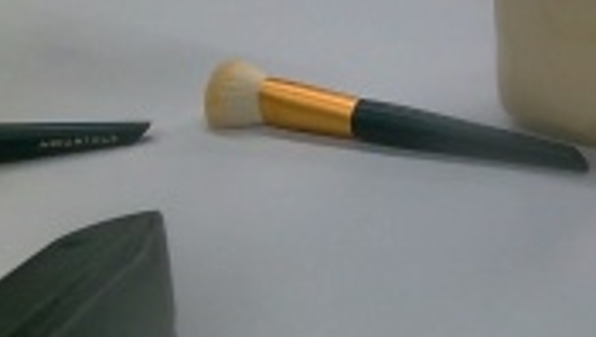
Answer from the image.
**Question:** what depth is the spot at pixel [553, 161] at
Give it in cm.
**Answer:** approx. 27.6 cm

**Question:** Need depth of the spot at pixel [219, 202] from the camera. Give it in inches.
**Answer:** approx. 11.7 in

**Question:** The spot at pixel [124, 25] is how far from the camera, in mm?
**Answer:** approx. 490 mm

